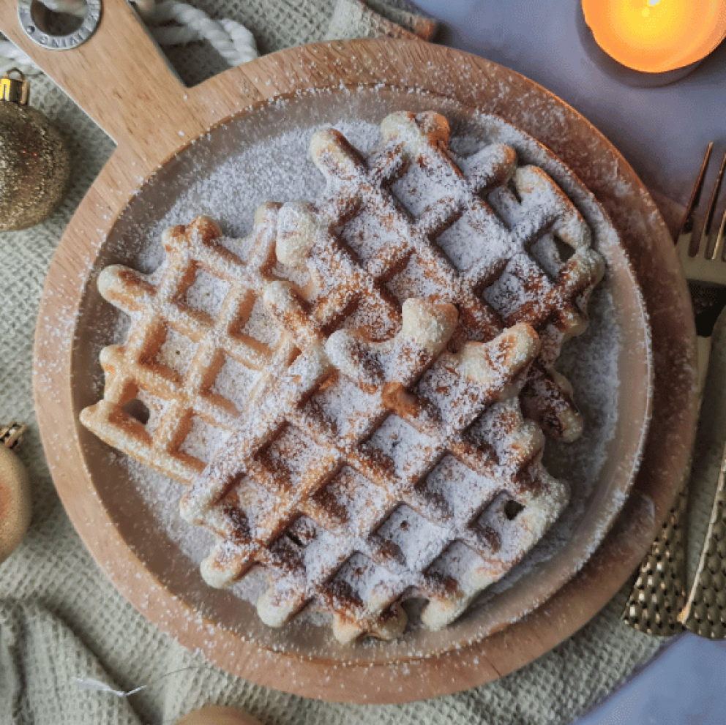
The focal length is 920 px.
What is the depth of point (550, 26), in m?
0.411
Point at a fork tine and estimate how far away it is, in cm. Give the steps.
Location: (691, 207)
Endpoints: (689, 255), (712, 141)
Size in pixels = sqrt((712 - 689)^2 + (255 - 141)^2) = 116 px
Real size: about 5.0 cm
Distance from the camera = focal length * real size / size in pixels = 920 * 5.0 / 116 = 39.7 cm
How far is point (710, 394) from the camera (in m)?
0.396
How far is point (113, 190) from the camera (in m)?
0.382
